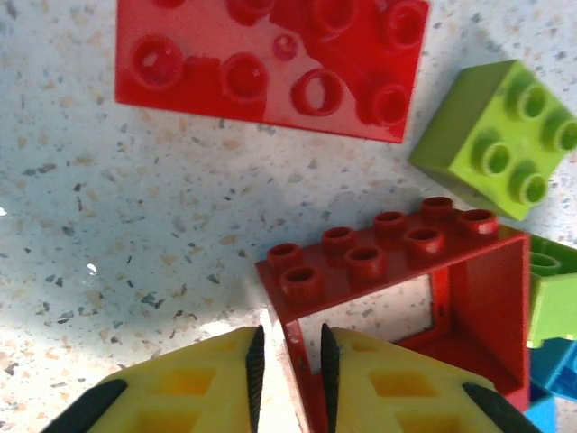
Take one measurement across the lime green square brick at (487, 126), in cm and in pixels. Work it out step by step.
True size ≈ 3.6 cm
Opposite edges: (444, 99), (555, 169)
Size in the image = √((555 − 444)² + (169 − 99)²) = 131 px
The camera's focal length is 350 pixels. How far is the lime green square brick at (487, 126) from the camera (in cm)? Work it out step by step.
Distance from the camera = focal length × true size ÷ size in the image = 350 × 3.6 ÷ 131 = 9.6 cm
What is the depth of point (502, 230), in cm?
8.7
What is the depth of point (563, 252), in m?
0.103
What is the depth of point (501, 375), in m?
0.102
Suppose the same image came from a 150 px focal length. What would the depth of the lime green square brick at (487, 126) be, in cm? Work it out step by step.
Distance from the camera = focal length × true size ÷ size in the image = 150 × 3.6 ÷ 131 = 4.1 cm
